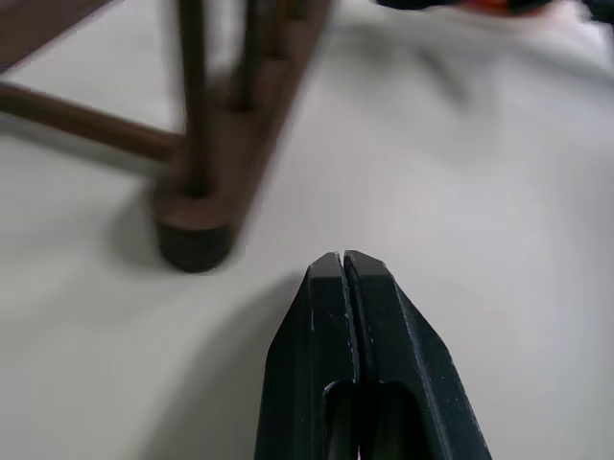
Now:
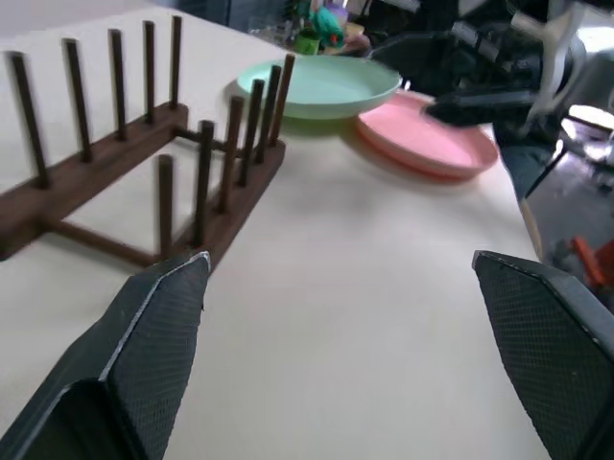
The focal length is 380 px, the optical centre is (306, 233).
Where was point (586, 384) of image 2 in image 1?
on the gripper
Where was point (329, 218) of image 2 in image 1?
[328, 62]
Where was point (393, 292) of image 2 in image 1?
[423, 167]
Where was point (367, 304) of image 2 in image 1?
[379, 181]
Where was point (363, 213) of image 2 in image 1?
[381, 59]
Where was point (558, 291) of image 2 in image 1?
on the gripper
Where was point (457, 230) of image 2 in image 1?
[523, 91]
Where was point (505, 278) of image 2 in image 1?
on the gripper
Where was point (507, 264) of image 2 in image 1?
on the gripper
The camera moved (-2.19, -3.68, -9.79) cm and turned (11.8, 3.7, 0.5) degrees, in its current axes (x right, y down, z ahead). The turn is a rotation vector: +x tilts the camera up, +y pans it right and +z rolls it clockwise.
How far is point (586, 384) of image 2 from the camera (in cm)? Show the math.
Match in image 1: it moves with the camera, so can't triangulate
Depth by eye: about 6.2 cm
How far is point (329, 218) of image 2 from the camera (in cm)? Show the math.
Match in image 1: (328, 62)
Lens distortion: small
Without the rotation = (328, 62) rotated by (-11.8, -3.7, -0.5) degrees = (302, 149)
Disparity in y = 149 - 218 = -69 px
Pixels from centre = 149 - 233 = -84 px
Depth = (focal length * move down - pixels from centre * move ahead) / disparity = (380 * (-3.68) - (-84) * (-9.79)) / (-69) = (-1398.4 - 822.36) / (-69) = -2220.76 / (-69) = 32.2 cm
